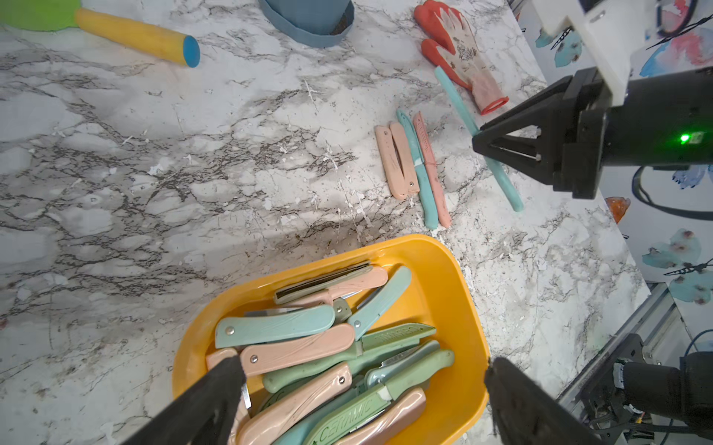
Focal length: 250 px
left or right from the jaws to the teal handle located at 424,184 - Right
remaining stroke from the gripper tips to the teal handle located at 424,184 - 10.6 inches
